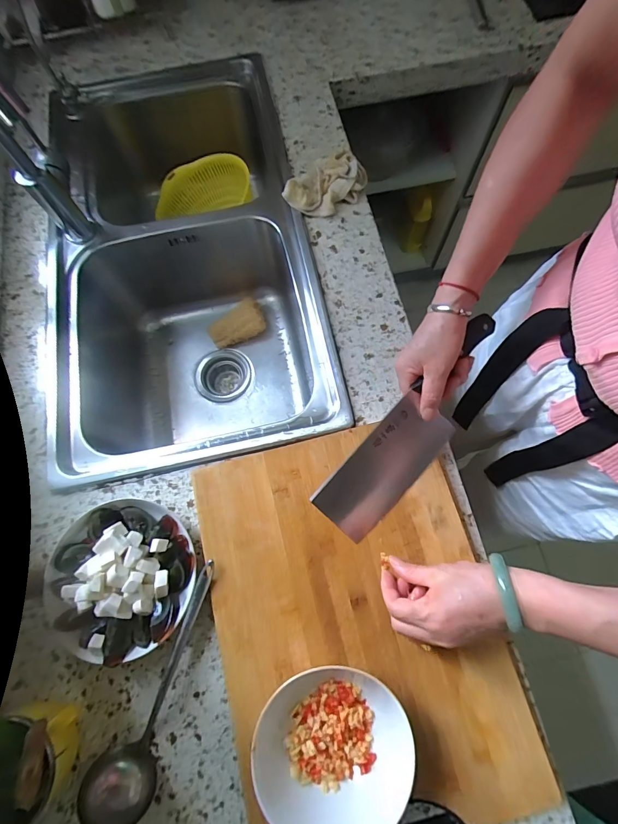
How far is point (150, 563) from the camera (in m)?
0.388
